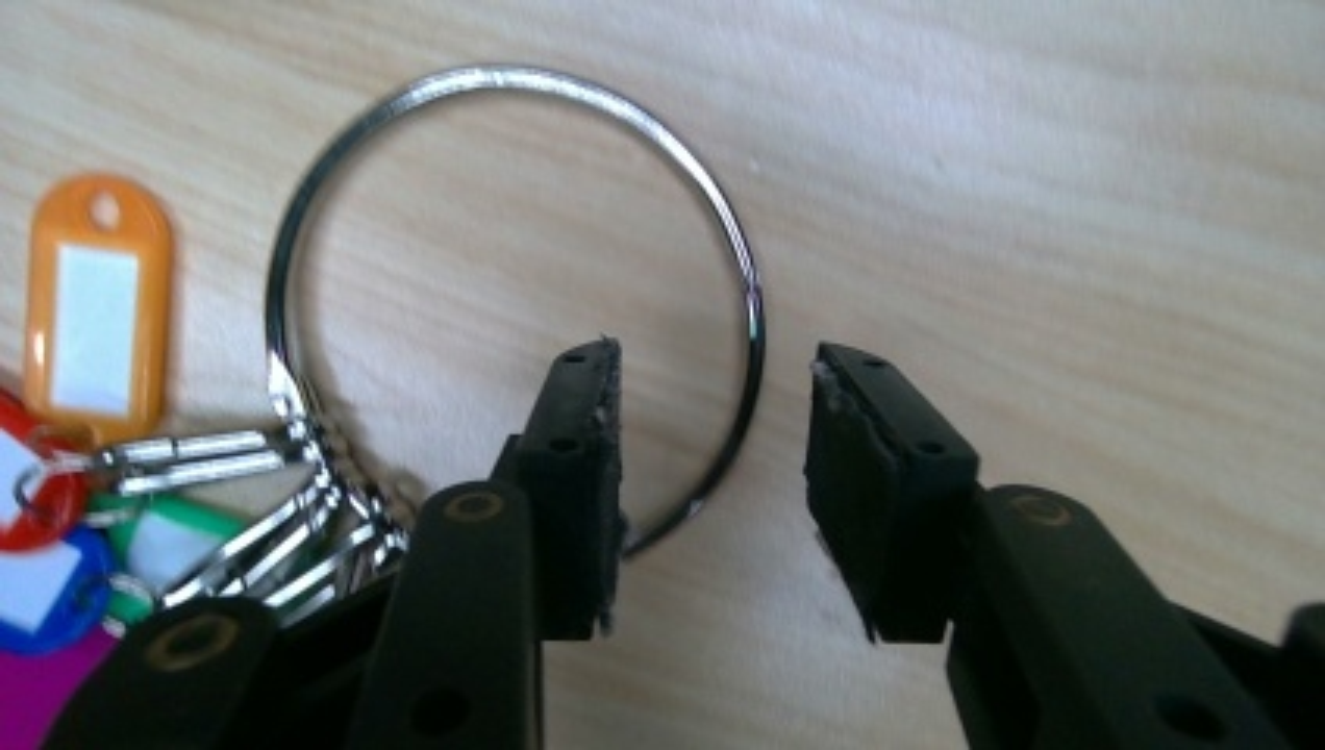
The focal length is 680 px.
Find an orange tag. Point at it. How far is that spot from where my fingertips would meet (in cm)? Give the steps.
Where the fingertips would meet: pixel (715, 414), depth ≈ 11.2 cm
Orange tag: pixel (98, 279), depth ≈ 11.5 cm
Forward = object depth − fingertip depth = 11.5 − 11.2 = 0.3 cm
Right of the fingertips ≈ -10.5 cm
Down from the fingertips ≈ -2.3 cm
Distance = √(forward² + right² + down²) = √(0.3² + (-10.5)² + (-2.3)²) = 10.8 cm
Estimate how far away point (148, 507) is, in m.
0.123
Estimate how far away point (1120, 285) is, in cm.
12.7
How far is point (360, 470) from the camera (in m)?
0.126
